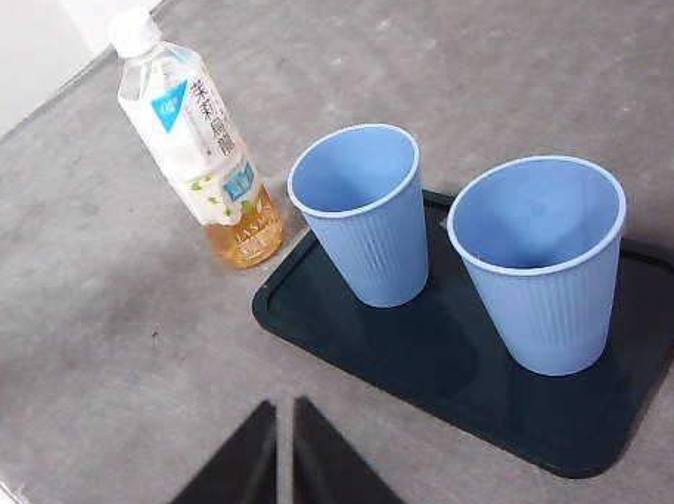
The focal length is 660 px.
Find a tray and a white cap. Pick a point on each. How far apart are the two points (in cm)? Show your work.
Tray: pixel (432, 351), depth ≈ 42.0 cm
White cap: pixel (133, 34), depth ≈ 41.5 cm
Offset across the image ≈ 27.3 cm
Depth offset = 42.0 - 41.5 = 0.5 cm
Distance = √(offset across the image² + depth offset²) = √(27.3² + 0.5²) = 27.3 cm
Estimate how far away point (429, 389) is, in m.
0.404
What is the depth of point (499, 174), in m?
0.361
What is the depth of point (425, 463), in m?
0.379
